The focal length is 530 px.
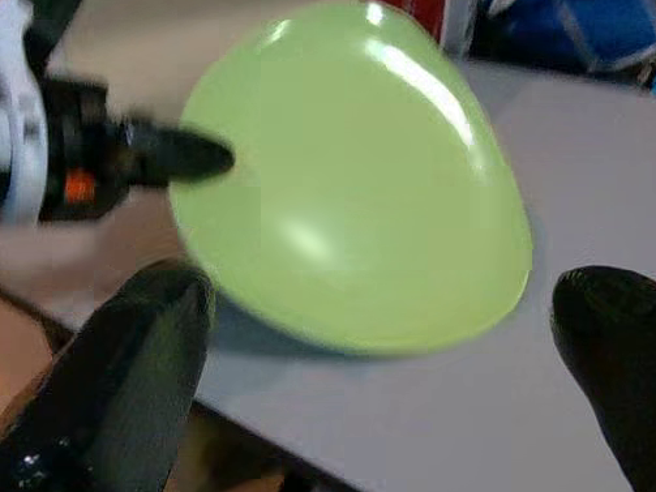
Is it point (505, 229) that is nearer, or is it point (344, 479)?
point (344, 479)

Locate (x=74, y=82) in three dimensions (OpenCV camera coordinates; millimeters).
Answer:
(-112, -73, 237)

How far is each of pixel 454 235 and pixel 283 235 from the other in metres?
0.112

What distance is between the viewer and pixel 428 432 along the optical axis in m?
0.229

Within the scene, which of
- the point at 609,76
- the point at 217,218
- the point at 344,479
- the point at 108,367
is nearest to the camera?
the point at 108,367

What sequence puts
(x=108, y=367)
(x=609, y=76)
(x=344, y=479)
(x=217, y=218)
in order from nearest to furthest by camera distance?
(x=108, y=367) → (x=344, y=479) → (x=217, y=218) → (x=609, y=76)

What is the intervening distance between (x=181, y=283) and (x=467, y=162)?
29.8 cm

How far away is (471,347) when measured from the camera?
0.268m

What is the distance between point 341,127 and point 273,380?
6.22 inches

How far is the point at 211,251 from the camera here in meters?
0.266

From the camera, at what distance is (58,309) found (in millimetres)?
299

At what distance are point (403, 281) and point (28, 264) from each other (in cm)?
23.3

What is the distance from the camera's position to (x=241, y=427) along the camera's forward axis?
0.232m

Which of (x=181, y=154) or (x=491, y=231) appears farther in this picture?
(x=491, y=231)

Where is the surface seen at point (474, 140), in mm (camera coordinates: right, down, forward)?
(101, -73, 359)

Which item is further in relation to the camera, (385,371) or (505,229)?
(505,229)

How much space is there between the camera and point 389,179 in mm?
327

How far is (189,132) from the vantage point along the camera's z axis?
0.258 meters

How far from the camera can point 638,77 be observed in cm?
77.7

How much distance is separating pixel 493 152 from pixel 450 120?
38mm

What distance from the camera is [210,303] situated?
0.102 metres

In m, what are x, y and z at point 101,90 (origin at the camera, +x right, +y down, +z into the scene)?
(-0.104, -0.071, 0.244)
